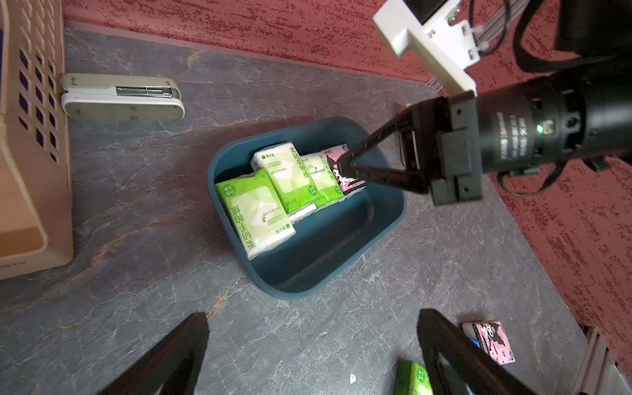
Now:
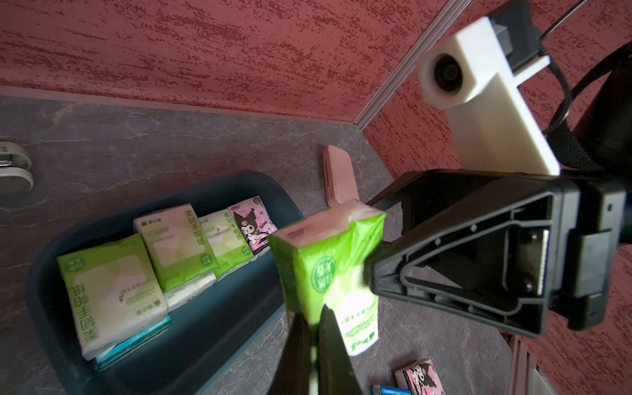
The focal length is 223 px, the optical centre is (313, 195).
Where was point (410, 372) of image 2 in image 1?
[479, 326]
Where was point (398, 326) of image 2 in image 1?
[467, 287]
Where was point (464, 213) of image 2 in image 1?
moved
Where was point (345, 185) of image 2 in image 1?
hidden
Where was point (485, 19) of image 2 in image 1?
out of view
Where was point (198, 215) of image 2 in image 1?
[299, 154]
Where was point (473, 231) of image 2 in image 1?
moved
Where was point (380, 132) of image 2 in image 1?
hidden
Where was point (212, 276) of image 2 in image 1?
[314, 205]
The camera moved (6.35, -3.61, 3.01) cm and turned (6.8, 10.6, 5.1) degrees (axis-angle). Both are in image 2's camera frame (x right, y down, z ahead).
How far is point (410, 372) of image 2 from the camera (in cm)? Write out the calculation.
In image 1: (479, 326)
Lens distortion: small, but non-square pixels can throw off triangulation
Estimated depth ≈ 32.5 cm
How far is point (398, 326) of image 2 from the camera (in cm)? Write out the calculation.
In image 1: (467, 287)
Lens distortion: small, but non-square pixels can throw off triangulation
Estimated depth ≈ 39.4 cm
